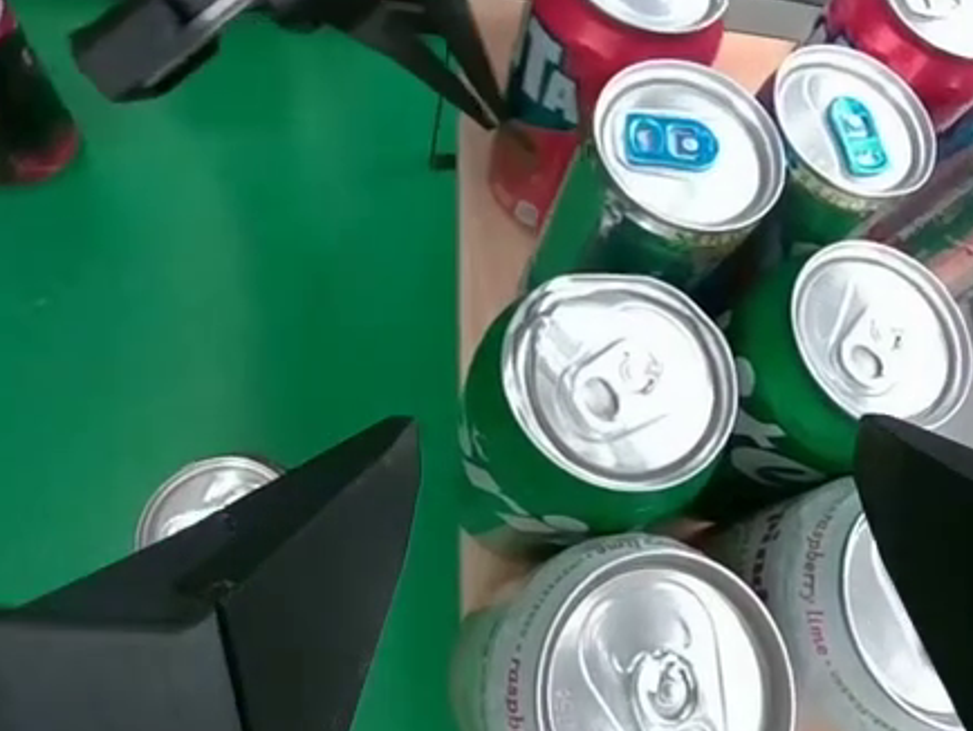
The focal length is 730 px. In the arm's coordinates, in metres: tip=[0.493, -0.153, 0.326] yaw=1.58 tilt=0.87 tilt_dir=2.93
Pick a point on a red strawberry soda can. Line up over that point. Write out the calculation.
Red strawberry soda can: at (915, 10)
Where the gripper would land: (557, 540)
Gap right in the image ≈ 0.115 m
Gap up in the image ≈ 0.178 m
Image right, in the arm's axes = (cos(yaw), sin(yaw)) = (cos(1.58), sin(1.58)) = (-0.009, 1.000)
Image up, in the arm's axes = (-sin(yaw), cos(yaw)) = (-1.000, -0.009)
Move = gap right · image right + gap up · image up = 0.115 · (-0.009, 1.000) + 0.178 · (-1.000, -0.009) = (-0.179, 0.113) m
Target = tip + move = (0.493, -0.153) + (-0.179, 0.113) = (0.314, -0.040) m
Distance to move = √((-0.179)² + 0.113²) = 0.212 m
Lined up before moving (within 0.02 m)? 0.212 ≥ 0.02, so no
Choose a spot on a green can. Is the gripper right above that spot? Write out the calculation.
Green can: at (597, 404)
Where the gripper would land: (557, 540)
Gap right in the image ≈ 0.003 m
Gap up in the image ≈ 0.026 m
Image right, in the arm's axes = (cos(yaw), sin(yaw)) = (cos(1.58), sin(1.58)) = (-0.009, 1.000)
Image up, in the arm's axes = (-sin(yaw), cos(yaw)) = (-1.000, -0.009)
Move = gap right · image right + gap up · image up = 0.003 · (-0.009, 1.000) + 0.026 · (-1.000, -0.009) = (-0.026, 0.003) m
Target = tip + move = (0.493, -0.153) + (-0.026, 0.003) = (0.467, -0.150) m
Distance to move = √((-0.026)² + 0.003²) = 0.026 m
Lined up (within 0.02 m)? 0.026 ≥ 0.02, so no
